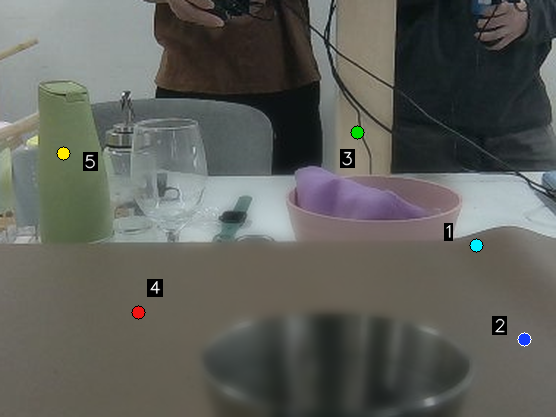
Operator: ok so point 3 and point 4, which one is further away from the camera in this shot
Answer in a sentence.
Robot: Seen from the camera, of point 3 and point 4 the further one is point 3.
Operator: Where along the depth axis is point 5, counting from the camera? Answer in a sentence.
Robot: Point 5 is at a depth of 63.7cm.
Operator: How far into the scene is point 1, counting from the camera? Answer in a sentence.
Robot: Looking through the camera, point 1 is about 57.6cm away.
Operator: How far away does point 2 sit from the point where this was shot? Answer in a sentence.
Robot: The estimated depth of point 2 from the camera is 41.9cm.
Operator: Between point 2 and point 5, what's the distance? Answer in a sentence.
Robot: Taking depth into account, point 2 and point 5 are 43.4cm apart.
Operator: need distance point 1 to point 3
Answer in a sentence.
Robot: The distance of point 1 from point 3 is about 61.5cm.
